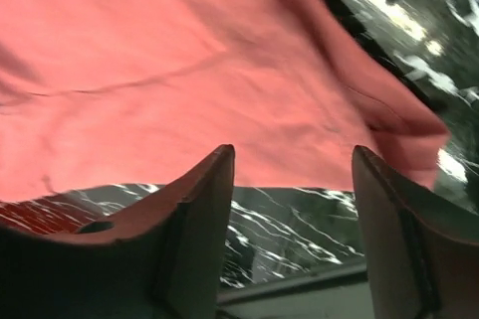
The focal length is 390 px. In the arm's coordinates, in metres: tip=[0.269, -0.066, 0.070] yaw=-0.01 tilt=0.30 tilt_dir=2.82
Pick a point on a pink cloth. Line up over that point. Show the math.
Pink cloth: pixel (154, 30)
Where the gripper would land: (317, 85)
Offset right in the image ≈ -0.087 m
Offset up in the image ≈ 0.007 m
Image right, in the arm's axes = (cos(yaw), sin(yaw)) = (cos(-0.01), sin(-0.01)) = (1.000, -0.010)
Image up, in the arm's axes = (-sin(yaw), cos(yaw)) = (0.010, 1.000)
Move = offset right × image right + offset up × image up = -0.087 × (1.000, -0.010) + 0.007 × (0.010, 1.000) = (-0.087, 0.008) m
New position = tip + move = (0.269, -0.066) + (-0.087, 0.008) = (0.182, -0.058) m
Distance to move = √((-0.087)² + 0.008²) = 0.087 m
Lined up already (within 0.02 m)? 0.087 ≥ 0.02, so no
